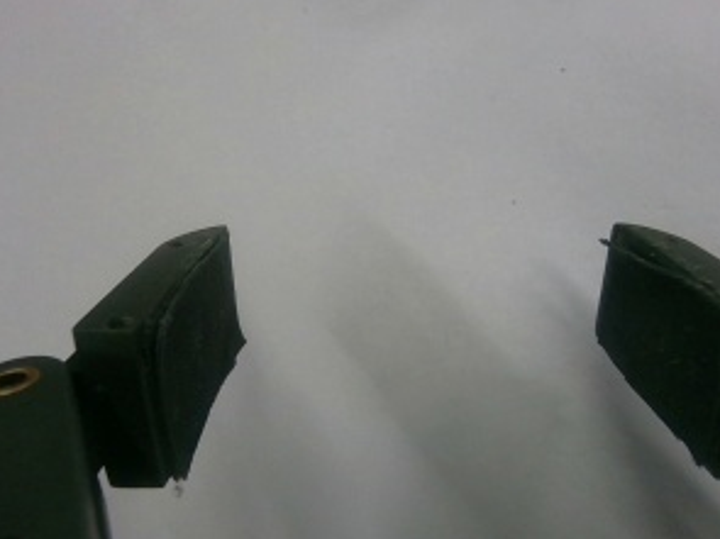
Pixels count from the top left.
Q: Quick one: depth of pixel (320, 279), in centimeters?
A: About 13.5 centimeters
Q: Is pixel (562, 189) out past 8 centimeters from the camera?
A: Yes
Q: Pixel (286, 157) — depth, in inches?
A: About 6.1 inches
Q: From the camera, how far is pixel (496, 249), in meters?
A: About 0.123 meters
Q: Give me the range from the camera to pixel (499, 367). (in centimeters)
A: About 11.1 centimeters
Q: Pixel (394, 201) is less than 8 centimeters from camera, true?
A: No
